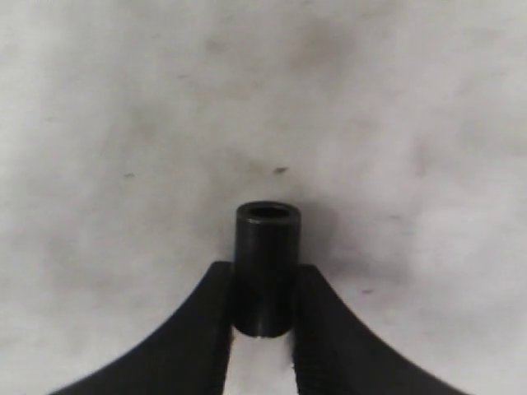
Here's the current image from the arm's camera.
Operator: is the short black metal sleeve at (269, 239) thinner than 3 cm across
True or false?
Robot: True
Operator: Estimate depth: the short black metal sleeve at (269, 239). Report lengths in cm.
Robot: Approx. 10.1 cm
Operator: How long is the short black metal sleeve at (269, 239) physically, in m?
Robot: Approx. 0.036 m
